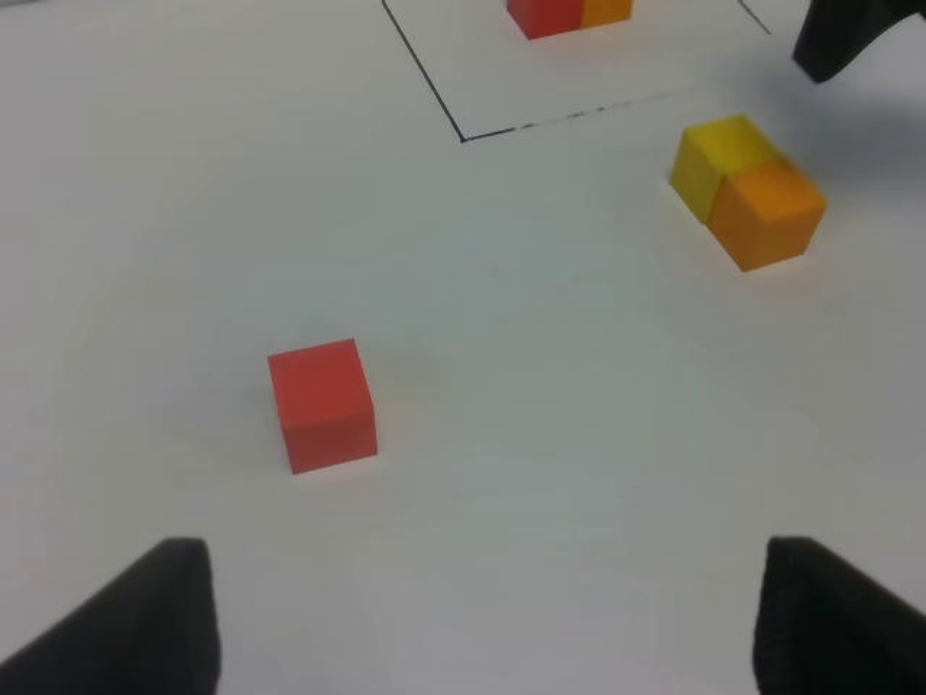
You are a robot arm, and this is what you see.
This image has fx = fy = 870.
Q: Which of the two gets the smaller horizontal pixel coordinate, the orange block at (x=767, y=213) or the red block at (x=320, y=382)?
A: the red block
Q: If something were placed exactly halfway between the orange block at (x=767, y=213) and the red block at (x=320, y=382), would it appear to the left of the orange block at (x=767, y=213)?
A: yes
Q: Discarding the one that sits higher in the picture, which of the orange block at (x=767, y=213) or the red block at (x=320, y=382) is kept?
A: the red block
